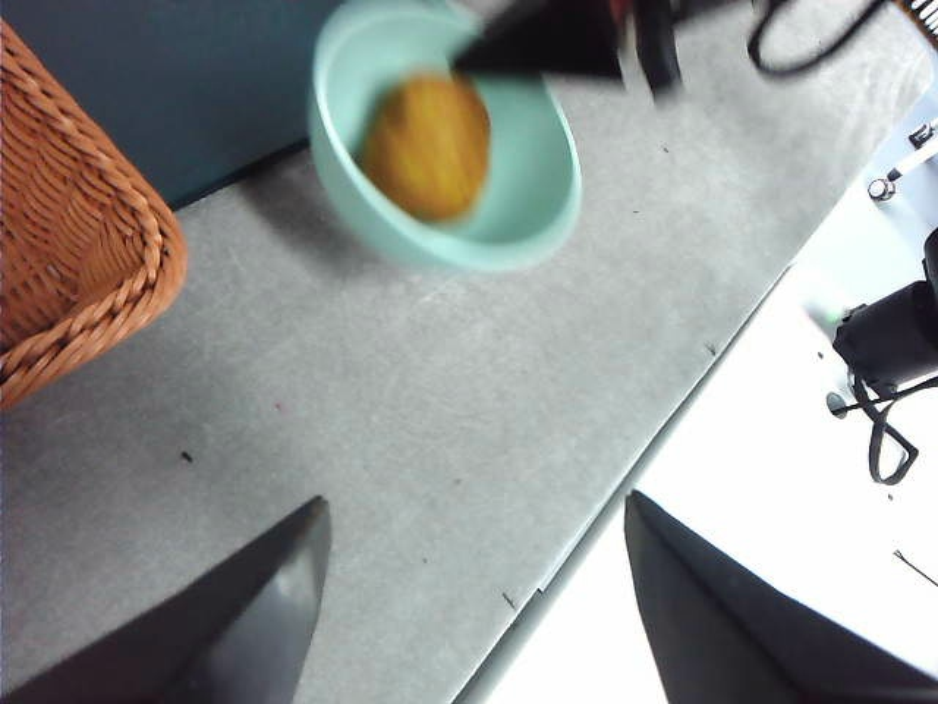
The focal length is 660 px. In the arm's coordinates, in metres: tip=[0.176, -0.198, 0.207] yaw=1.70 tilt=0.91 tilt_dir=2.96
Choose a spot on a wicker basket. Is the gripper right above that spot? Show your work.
Wicker basket: at (93, 255)
Going straight down, the gripper lands at: (316, 625)
Offset right in the picture ≈ -0.108 m
Offset up in the picture ≈ 0.125 m
Picture right, in the arm's axes = (cos(yaw), sin(yaw)) = (cos(1.70), sin(1.70)) = (-0.129, 0.992)
Picture up, in the arm's axes = (-sin(yaw), cos(yaw)) = (-0.992, -0.129)
Move = offset right × picture right + offset up × picture up = -0.108 × (-0.129, 0.992) + 0.125 × (-0.992, -0.129) = (-0.110, -0.123) m
Goal = tip + move = (0.176, -0.198) + (-0.110, -0.123) = (0.066, -0.321) m
Length of the move = √((-0.110)² + (-0.123)²) = 0.165 m
Lined up (within 0.02 m)? 0.165 ≥ 0.02, so no
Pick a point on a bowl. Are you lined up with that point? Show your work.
Bowl: at (373, 43)
Going straight down, the gripper lands at: (316, 625)
Offset right in the picture ≈ -0.017 m, after correcting for the viewing angle (in raw pixels, the point is right of the landing spot)
Offset up in the picture ≈ 0.243 m
Picture right, in the arm's axes = (cos(yaw), sin(yaw)) = (cos(1.70), sin(1.70)) = (-0.129, 0.992)
Picture up, in the arm's axes = (-sin(yaw), cos(yaw)) = (-0.992, -0.129)
Move = offset right × picture right + offset up × picture up = -0.017 × (-0.129, 0.992) + 0.243 × (-0.992, -0.129) = (-0.239, -0.048) m
Goal = tip + move = (0.176, -0.198) + (-0.239, -0.048) = (-0.063, -0.246) m
Length of the move = √((-0.239)² + (-0.048)²) = 0.244 m
Lined up (within 0.02 m)? 0.244 ≥ 0.02, so no
